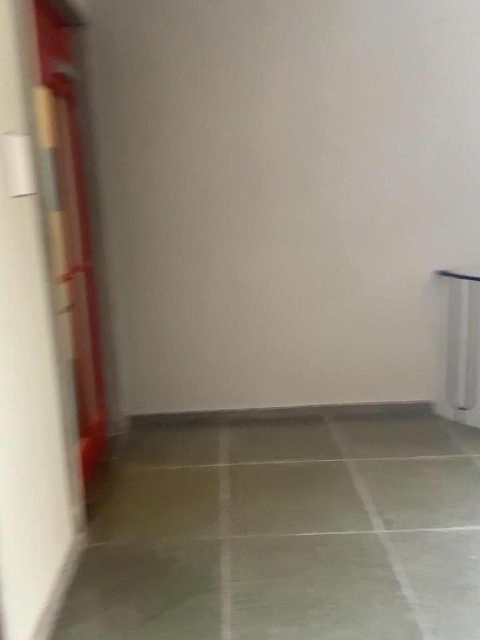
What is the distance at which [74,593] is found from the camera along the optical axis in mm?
2445

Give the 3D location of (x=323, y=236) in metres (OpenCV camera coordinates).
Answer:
(0.51, -0.52, 3.99)

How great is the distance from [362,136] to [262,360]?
1503 millimetres

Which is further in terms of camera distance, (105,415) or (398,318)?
(398,318)

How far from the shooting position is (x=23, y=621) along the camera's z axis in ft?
6.85

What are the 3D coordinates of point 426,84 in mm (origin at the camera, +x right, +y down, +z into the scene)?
(1094, -1381, 3809)

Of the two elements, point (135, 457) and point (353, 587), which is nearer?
point (353, 587)

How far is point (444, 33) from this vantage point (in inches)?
148

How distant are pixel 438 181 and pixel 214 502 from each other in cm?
233

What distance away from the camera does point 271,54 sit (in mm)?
3743

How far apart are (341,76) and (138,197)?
1391 millimetres

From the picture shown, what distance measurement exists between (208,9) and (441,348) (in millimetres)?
2497

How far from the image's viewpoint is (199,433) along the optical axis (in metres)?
4.03

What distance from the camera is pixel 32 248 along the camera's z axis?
8.04ft

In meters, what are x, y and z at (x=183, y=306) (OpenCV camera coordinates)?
(-0.35, -0.09, 4.04)

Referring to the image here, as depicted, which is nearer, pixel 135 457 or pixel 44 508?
pixel 44 508

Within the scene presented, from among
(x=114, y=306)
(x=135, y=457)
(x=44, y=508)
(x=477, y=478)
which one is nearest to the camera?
(x=44, y=508)

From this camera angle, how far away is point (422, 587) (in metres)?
2.42

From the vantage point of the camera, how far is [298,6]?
3696mm

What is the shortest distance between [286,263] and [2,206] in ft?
7.11

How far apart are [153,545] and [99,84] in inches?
101

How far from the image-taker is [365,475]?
132 inches

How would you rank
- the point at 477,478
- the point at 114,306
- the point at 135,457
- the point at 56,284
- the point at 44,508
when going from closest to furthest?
the point at 44,508
the point at 56,284
the point at 477,478
the point at 135,457
the point at 114,306
